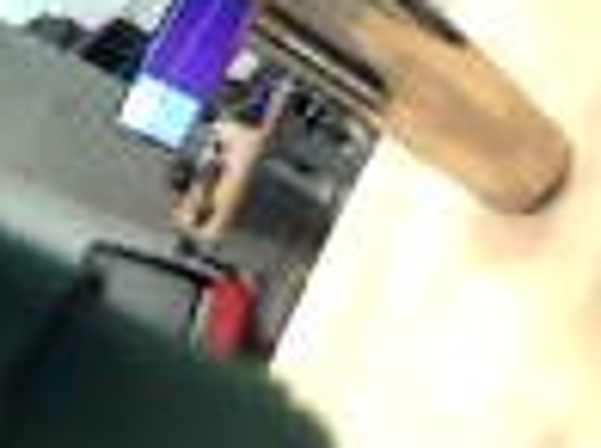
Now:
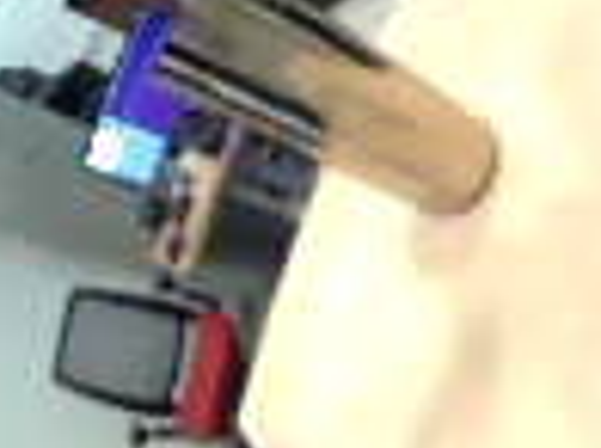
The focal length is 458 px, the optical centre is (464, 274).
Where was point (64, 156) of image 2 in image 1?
[96, 109]
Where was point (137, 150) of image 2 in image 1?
[171, 111]
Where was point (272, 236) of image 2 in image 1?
[297, 211]
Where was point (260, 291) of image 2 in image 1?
[279, 265]
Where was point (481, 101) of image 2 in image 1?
[557, 104]
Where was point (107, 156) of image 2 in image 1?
[140, 114]
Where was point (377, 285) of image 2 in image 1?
[426, 275]
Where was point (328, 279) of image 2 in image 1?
[372, 263]
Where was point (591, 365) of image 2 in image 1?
out of view
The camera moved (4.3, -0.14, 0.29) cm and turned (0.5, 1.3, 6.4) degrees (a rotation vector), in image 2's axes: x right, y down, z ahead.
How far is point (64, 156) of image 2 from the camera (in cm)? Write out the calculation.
Same point in image 1: (96, 109)
Lens distortion: too large to triangulate
Depth by eye ≈ 167.5 cm
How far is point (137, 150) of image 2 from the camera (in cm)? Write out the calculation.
Same point in image 1: (171, 111)
Lens distortion: too large to triangulate
Depth by eye ≈ 164.6 cm
